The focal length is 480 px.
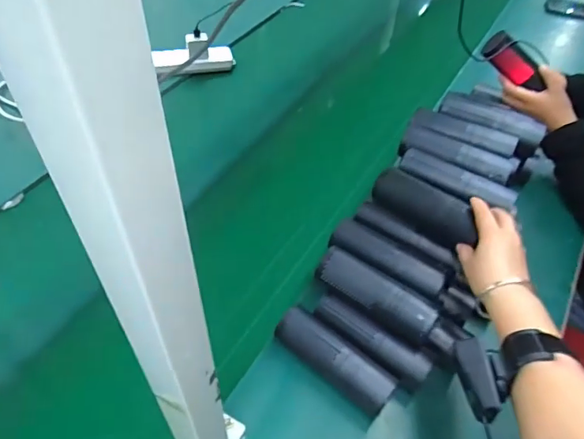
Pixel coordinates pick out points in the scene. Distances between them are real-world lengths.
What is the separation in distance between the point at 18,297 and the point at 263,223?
0.442 meters

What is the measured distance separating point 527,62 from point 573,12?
0.687 metres

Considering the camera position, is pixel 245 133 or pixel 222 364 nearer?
pixel 222 364

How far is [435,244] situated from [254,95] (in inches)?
23.08

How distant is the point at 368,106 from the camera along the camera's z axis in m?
1.025

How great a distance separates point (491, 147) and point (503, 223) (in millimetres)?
208

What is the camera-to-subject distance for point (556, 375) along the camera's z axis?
38.3 centimetres

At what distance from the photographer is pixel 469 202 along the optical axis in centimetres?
60.2

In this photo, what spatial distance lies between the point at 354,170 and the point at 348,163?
3.3 cm

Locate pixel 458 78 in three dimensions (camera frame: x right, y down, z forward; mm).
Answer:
(399, -336, 1146)

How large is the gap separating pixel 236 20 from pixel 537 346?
1086mm

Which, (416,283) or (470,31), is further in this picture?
(470,31)

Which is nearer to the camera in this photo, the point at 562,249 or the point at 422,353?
the point at 422,353

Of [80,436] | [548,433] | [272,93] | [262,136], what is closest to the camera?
[548,433]

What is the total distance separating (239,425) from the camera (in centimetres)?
57.7

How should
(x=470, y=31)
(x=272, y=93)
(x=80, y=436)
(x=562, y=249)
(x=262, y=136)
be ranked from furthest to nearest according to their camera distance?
(x=470, y=31), (x=272, y=93), (x=262, y=136), (x=562, y=249), (x=80, y=436)

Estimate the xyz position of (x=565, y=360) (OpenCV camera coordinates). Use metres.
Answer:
(0.229, 0.118, 0.402)

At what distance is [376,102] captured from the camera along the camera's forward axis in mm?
1030

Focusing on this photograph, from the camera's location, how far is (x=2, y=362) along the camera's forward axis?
792 millimetres

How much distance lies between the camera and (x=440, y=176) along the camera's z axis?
2.240 ft

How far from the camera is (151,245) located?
0.228 m

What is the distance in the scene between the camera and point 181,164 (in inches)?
33.36

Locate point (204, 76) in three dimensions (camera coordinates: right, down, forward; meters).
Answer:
(-0.196, -0.317, 1.066)
